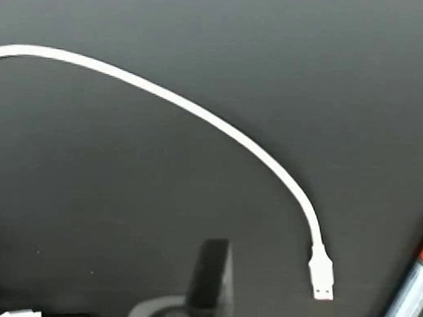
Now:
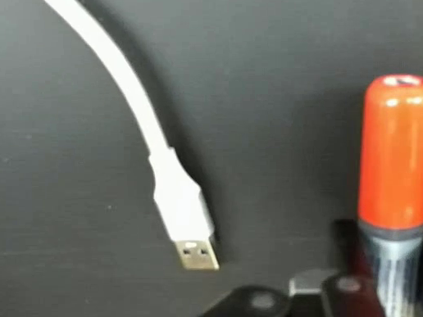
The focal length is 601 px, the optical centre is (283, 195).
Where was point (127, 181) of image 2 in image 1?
[296, 256]
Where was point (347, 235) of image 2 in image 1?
on the gripper
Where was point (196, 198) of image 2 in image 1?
[330, 267]
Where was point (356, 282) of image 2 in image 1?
on the gripper
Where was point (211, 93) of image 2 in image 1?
[343, 220]
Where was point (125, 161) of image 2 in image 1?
[297, 248]
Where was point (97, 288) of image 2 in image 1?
[269, 306]
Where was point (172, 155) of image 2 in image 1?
[323, 247]
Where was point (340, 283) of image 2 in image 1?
on the gripper
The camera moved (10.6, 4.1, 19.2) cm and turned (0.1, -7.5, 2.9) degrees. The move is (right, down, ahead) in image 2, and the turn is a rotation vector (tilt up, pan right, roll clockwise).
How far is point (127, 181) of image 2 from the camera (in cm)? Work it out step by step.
In image 1: (296, 256)
Lens distortion: small
Corrected for the turn = (296, 256) rotated by (-0.1, 7.5, -2.9) degrees = (379, 255)
Shift in x = 379 - 127 = 252 px
Pixels from centre = 379 - 283 = 96 px
Depth = (focal length * move right - pixels from centre * move ahead) / shift = (601 * 10.6 - 96 * 19.2) / 252 = (6370.6 - 1843.2) / 252 = 4527.4 / 252 = 18.0 cm
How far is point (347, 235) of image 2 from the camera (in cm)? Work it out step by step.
In image 1: it moves with the camera, so can't triangulate
Estimated depth ≈ 15.5 cm
